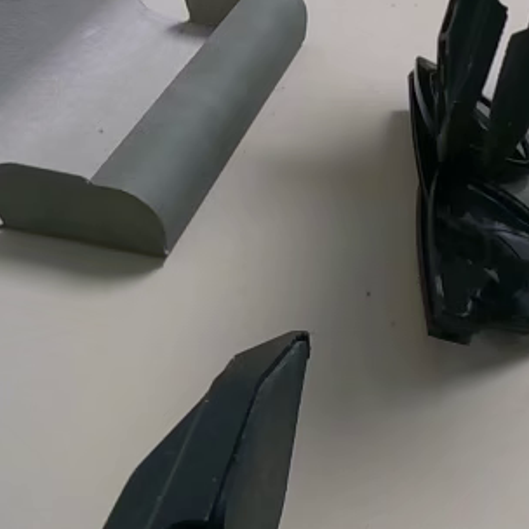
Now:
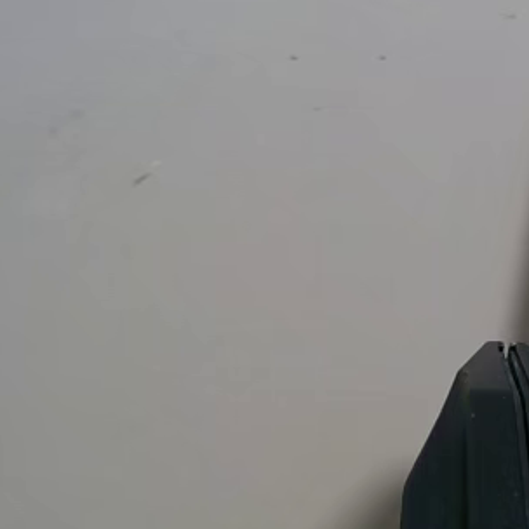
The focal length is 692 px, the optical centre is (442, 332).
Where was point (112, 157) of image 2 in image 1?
out of view
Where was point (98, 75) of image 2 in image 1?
out of view
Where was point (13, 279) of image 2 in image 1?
out of view
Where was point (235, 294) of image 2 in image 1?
out of view
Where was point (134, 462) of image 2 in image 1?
out of view
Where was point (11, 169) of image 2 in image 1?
out of view
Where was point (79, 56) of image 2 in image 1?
out of view
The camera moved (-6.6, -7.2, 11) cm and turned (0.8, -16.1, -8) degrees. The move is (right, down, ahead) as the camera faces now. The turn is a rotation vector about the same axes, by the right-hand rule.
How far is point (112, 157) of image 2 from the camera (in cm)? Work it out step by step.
In image 1: out of view, so can't triangulate
Estimated depth ≈ 21.5 cm
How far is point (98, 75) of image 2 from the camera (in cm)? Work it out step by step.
In image 1: out of view, so can't triangulate
Estimated depth ≈ 25.0 cm
